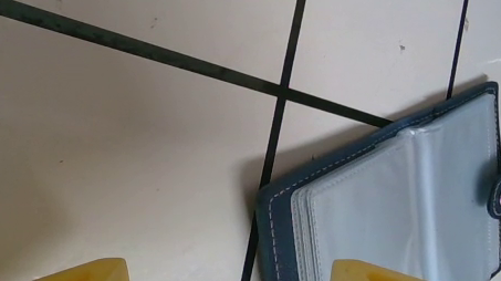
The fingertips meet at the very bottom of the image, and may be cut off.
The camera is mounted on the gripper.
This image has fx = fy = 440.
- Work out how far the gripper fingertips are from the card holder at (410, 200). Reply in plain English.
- The card holder is 10.7 cm away.
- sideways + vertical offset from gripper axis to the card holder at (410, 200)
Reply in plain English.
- Shift 7.2 cm to the right and 3.3 cm down.
